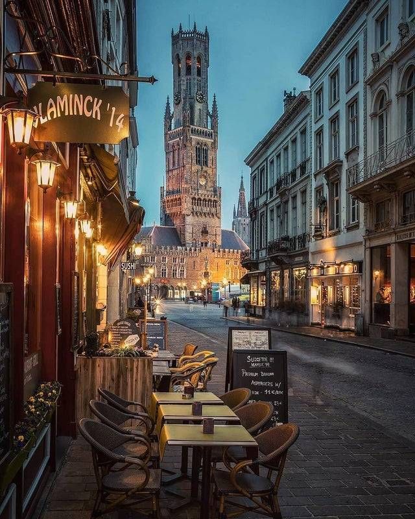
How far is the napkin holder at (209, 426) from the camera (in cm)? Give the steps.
Edges: (208, 417), (208, 434)
True size ≈ 15.7 cm
Apparent size = 434 - 417 = 17 px
Focal length ≈ 550 px
Distance = focal length * true size / apparent size = 550 * 15.7 / 17 = 507.9 cm
